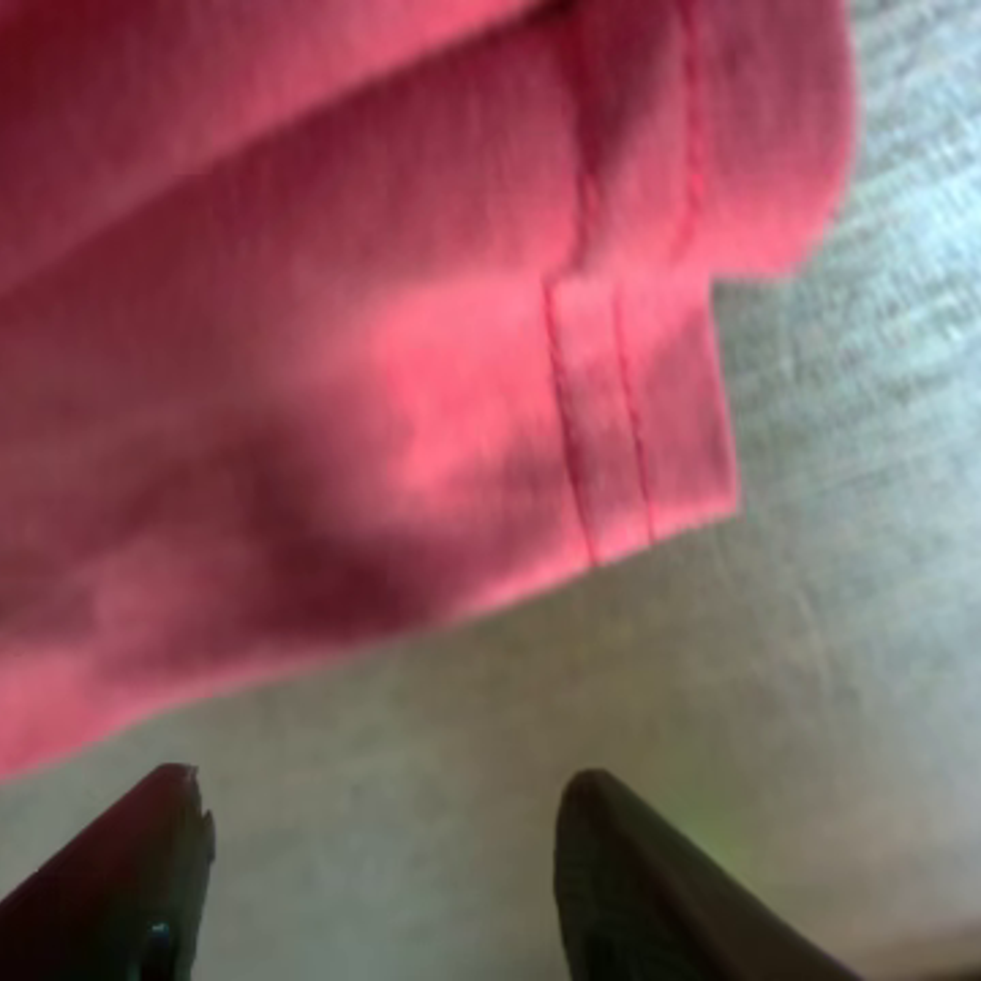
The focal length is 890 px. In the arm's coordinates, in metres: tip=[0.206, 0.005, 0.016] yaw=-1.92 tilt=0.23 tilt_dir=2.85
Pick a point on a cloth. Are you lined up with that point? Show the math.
Cloth: at (118, 336)
Where the gripper would land: (376, 637)
Error right in the picture ≈ -0.024 m
Error up in the picture ≈ 0.046 m
Picture right, in the arm's axes = (cos(yaw), sin(yaw)) = (cos(-1.92), sin(-1.92)) = (-0.342, -0.940)
Picture up, in the arm's axes = (-sin(yaw), cos(yaw)) = (0.940, -0.342)
Move = error right × picture right + error up × picture up = -0.024 × (-0.342, -0.940) + 0.046 × (0.940, -0.342) = (0.051, 0.007) m
New position = tip + move = (0.206, 0.005) + (0.051, 0.007) = (0.257, 0.012) m
Distance to move = √(0.051² + 0.007²) = 0.051 m
Lined up (within 0.02 m)? 0.051 ≥ 0.02, so no
